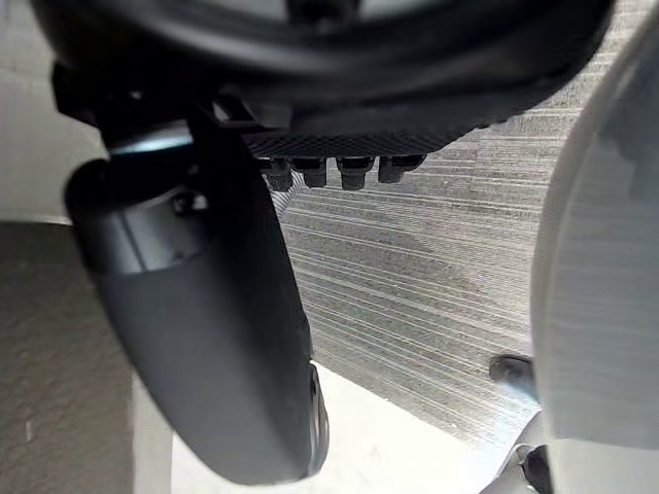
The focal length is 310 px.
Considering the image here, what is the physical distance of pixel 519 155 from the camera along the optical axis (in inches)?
23.03

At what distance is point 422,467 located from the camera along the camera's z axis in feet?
1.97

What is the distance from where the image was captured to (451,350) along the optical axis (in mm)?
679

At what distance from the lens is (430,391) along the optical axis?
711 mm

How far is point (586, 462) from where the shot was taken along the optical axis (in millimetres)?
138

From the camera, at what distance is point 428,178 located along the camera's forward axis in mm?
682

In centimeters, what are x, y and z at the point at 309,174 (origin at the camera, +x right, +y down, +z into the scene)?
(-1.0, -3.2, 13.0)

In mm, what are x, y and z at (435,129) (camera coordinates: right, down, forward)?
(20, -24, 60)

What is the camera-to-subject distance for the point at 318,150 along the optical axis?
72mm

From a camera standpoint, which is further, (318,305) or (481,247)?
(318,305)

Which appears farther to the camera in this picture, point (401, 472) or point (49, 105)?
point (401, 472)

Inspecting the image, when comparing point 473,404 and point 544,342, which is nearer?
point 544,342

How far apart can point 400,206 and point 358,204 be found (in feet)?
0.36

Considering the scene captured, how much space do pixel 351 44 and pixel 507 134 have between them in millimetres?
671

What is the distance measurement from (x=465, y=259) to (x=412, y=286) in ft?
0.44

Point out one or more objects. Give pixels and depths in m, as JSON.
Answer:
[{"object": "grey floor", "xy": [412, 289], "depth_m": 0.720}]

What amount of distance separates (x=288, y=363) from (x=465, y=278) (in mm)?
656

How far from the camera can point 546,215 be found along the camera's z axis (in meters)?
0.14
